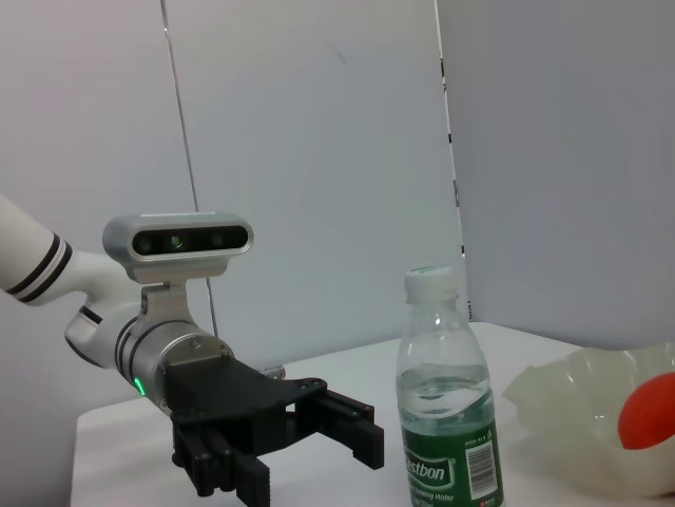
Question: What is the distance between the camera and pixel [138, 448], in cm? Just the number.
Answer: 65.3

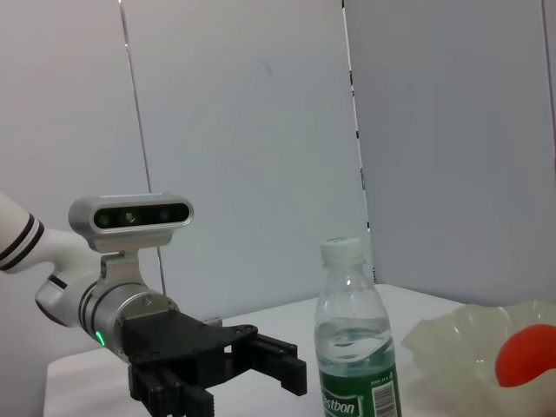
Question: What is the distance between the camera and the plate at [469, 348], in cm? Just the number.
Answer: 56.0

